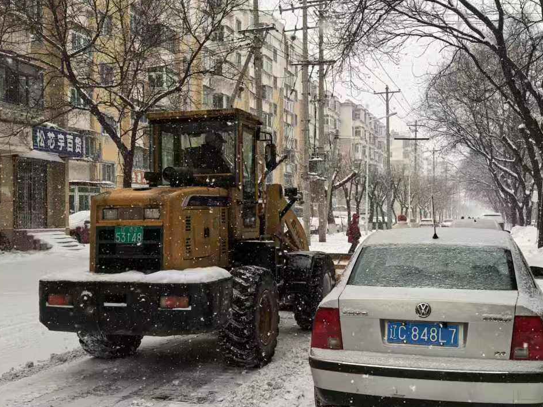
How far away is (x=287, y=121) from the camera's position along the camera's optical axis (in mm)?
73715

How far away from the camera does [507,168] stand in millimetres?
42801

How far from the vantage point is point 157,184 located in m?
7.78

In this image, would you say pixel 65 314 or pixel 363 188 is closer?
pixel 65 314

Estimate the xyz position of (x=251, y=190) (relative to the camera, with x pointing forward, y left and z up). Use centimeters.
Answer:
(810, 25, 16)

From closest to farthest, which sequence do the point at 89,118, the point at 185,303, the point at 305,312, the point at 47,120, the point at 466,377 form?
1. the point at 466,377
2. the point at 185,303
3. the point at 305,312
4. the point at 47,120
5. the point at 89,118

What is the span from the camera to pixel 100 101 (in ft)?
54.2

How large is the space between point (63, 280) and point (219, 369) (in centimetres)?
187

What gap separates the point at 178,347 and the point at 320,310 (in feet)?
12.8

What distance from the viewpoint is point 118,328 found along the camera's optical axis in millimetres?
6383

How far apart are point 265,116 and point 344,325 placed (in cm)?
6086

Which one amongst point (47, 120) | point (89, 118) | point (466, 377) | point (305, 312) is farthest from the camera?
point (89, 118)

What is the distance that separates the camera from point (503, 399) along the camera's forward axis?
168 inches

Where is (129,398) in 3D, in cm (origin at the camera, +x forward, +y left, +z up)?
(593, 126, -173)

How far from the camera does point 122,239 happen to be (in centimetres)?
674

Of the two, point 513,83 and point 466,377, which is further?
point 513,83

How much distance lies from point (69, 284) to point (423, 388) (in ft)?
12.1

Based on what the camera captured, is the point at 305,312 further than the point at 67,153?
No

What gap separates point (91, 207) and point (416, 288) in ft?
11.5

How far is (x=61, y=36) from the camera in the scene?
44.4ft

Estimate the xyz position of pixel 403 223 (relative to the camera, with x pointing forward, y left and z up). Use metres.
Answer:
(37.44, -7.27, -1.09)

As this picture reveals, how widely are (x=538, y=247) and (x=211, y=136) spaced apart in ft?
73.4

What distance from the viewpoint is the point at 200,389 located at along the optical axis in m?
6.21
